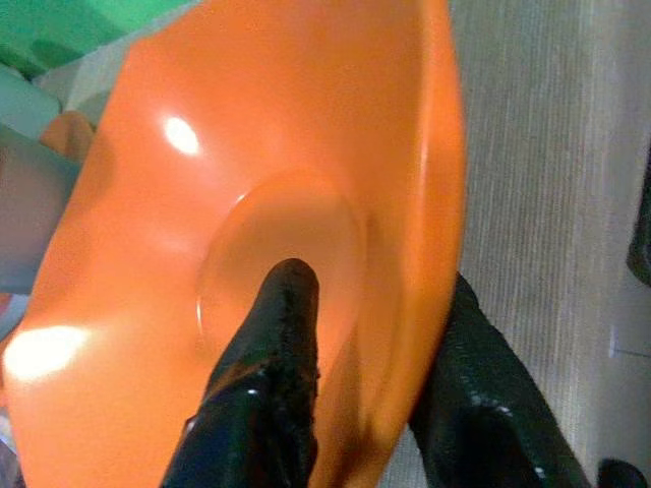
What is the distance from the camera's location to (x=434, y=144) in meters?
0.07

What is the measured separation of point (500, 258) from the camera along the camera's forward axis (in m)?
0.14

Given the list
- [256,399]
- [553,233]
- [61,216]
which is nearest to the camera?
[256,399]

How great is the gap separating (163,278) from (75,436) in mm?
74

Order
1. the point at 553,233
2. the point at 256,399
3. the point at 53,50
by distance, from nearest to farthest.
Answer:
the point at 256,399
the point at 553,233
the point at 53,50

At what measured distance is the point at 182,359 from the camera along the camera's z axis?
0.613 ft

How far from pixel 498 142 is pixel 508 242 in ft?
0.12

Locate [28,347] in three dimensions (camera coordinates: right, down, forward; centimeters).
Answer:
(-13.1, 4.8, 18.1)

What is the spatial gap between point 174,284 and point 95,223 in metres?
0.05

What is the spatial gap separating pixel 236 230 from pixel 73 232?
8.0 cm

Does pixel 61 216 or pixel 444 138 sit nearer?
pixel 444 138

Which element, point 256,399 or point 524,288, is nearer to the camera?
point 256,399

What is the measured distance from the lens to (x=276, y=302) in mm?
75

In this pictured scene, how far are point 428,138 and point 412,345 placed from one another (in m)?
0.03

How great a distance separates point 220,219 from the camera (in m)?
0.19

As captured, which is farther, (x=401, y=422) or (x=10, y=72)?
(x=10, y=72)

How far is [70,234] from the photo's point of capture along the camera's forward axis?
19.5cm

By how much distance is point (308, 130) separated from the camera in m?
0.16

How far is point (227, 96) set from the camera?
0.18 m

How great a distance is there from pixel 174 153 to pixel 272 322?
148mm

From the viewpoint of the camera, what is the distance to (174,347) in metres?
0.19

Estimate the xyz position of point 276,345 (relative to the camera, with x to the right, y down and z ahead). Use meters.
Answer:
(-0.008, 0.017, 0.066)

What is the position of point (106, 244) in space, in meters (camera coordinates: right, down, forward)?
(-0.105, 0.002, 0.197)
